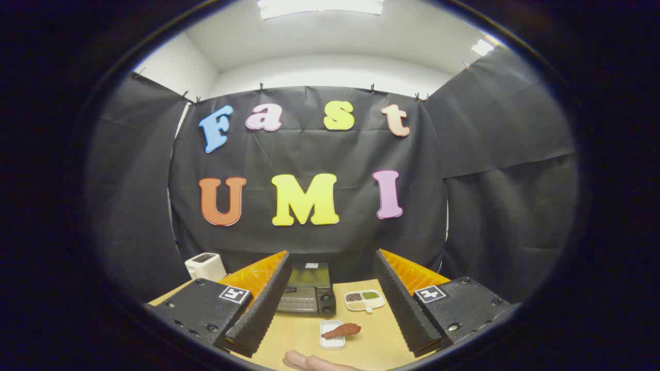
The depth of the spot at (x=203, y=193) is 77.0 cm.
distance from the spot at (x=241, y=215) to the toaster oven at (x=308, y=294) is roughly 62.2 cm
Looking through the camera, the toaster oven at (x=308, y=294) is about 38.8 cm away.
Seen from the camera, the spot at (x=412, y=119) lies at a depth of 97.1 cm.
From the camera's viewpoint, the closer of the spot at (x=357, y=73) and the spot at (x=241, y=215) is the spot at (x=241, y=215).
